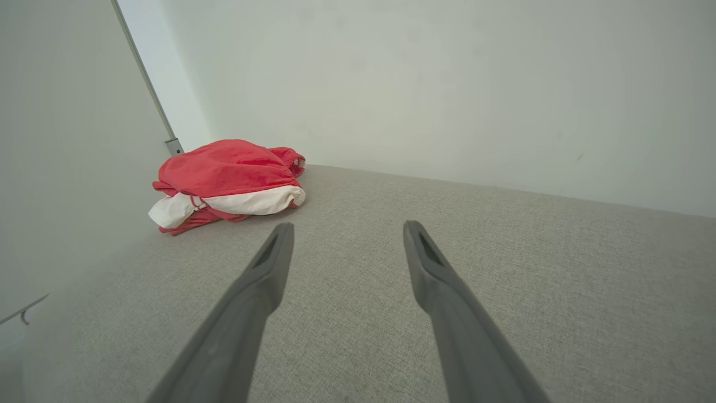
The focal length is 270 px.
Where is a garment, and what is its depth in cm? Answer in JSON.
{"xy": [227, 181], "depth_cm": 34.7}
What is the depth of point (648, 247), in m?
0.219
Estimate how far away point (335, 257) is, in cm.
27.2
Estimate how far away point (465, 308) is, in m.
0.072
